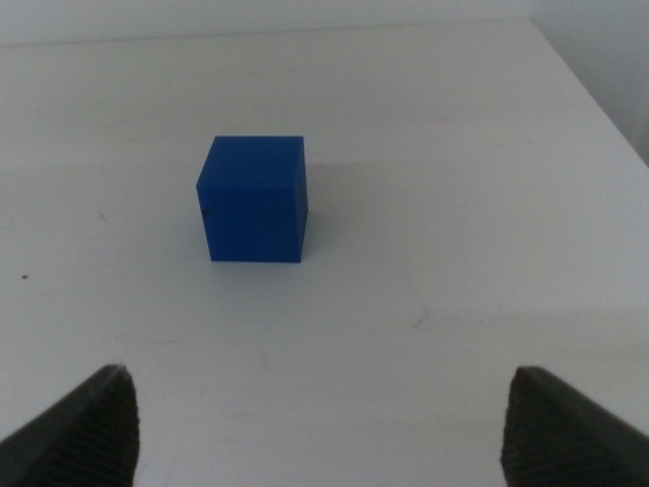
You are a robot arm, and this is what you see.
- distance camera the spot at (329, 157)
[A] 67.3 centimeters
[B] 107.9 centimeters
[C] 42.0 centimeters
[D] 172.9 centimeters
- [C] 42.0 centimeters
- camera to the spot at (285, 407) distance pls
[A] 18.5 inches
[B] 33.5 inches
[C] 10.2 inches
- [C] 10.2 inches
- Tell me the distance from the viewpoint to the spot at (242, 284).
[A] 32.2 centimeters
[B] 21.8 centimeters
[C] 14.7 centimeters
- [A] 32.2 centimeters
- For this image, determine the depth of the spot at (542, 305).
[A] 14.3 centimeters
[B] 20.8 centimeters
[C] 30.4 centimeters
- [C] 30.4 centimeters
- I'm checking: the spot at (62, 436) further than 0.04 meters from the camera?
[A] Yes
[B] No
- [A] Yes
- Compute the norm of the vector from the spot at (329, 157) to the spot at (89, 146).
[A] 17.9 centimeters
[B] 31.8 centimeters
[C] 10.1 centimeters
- [A] 17.9 centimeters
